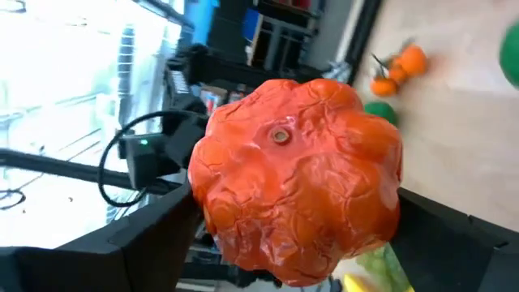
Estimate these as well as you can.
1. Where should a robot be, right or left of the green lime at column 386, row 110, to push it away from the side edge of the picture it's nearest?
right
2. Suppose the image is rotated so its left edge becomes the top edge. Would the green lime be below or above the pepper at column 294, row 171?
below
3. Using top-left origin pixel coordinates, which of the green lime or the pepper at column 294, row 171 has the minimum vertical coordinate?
the green lime
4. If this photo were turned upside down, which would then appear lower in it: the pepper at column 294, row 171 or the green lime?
the green lime
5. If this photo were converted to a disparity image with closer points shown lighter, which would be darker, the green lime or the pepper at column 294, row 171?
the green lime
